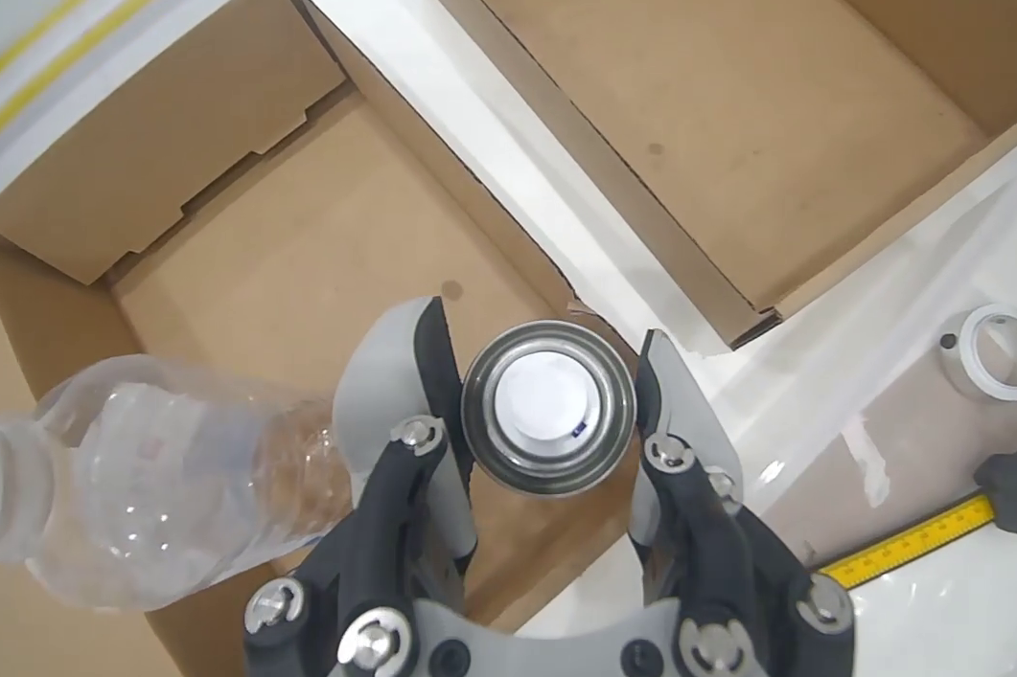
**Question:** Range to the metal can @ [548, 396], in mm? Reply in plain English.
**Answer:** Looking through the camera, the metal can @ [548, 396] is about 115 millimetres away.

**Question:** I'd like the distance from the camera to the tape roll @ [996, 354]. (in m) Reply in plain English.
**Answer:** The estimated depth of the tape roll @ [996, 354] from the camera is 0.221 metres.

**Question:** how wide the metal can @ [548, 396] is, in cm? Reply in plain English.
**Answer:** Width-wise, the metal can @ [548, 396] comes in at 4.4 centimetres.

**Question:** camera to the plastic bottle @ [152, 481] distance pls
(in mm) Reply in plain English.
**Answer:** From the lens, the plastic bottle @ [152, 481] is about 102 millimetres away.

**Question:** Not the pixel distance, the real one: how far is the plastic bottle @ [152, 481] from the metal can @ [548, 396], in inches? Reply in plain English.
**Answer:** As the crow flies, the plastic bottle @ [152, 481] to the metal can @ [548, 396] is 3.7 inches.

